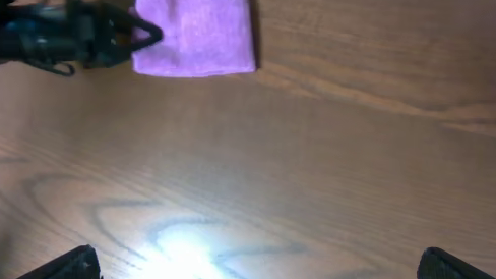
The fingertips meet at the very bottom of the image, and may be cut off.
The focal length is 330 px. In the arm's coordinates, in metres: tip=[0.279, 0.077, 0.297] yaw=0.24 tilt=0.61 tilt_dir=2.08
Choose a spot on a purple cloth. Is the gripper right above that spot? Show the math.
Purple cloth: at (199, 10)
Going straight down, the gripper lands at: (302, 222)
Error right in the picture ≈ -0.126 m
Error up in the picture ≈ 0.269 m
Picture right, in the arm's axes = (cos(yaw), sin(yaw)) = (cos(0.24), sin(0.24)) = (0.971, 0.238)
Picture up, in the arm's axes = (-sin(yaw), cos(yaw)) = (-0.238, 0.971)
Move = error right × picture right + error up × picture up = -0.126 × (0.971, 0.238) + 0.269 × (-0.238, 0.971) = (-0.186, 0.231) m
Target = tip + move = (0.279, 0.077) + (-0.186, 0.231) = (0.093, 0.308) m
Length of the move = √((-0.186)² + 0.231²) = 0.297 m
Lined up (within 0.02 m)? 0.297 ≥ 0.02, so no
